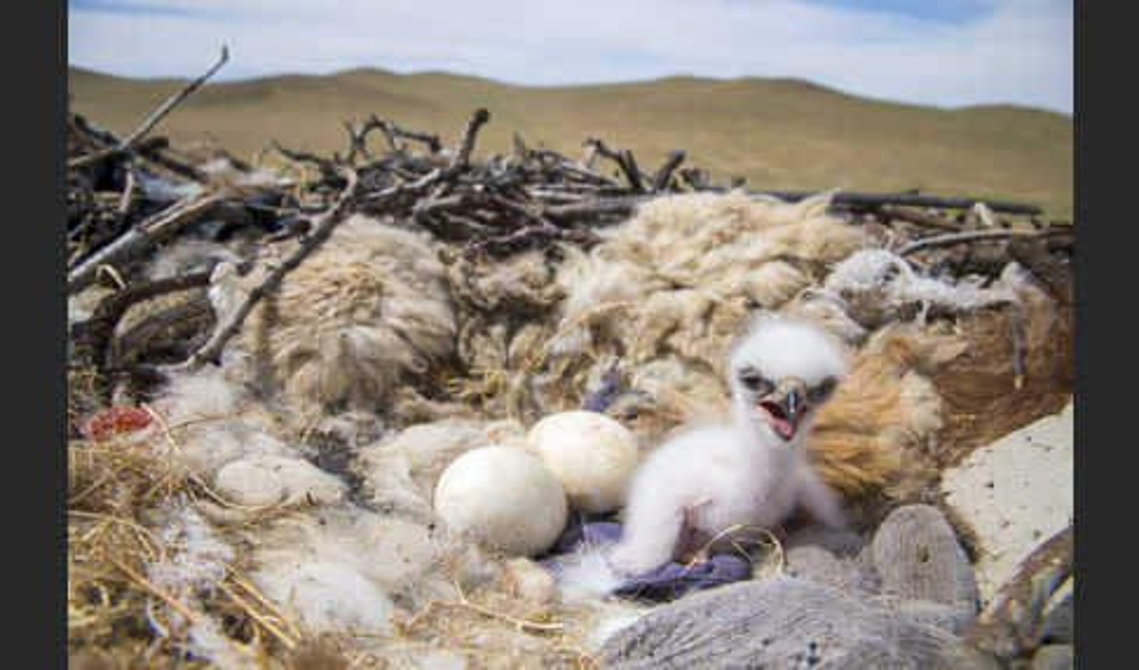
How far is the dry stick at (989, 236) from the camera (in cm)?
54.9
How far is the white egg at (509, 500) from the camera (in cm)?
38.1
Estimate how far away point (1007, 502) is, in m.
0.391
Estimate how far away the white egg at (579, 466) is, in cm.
42.3
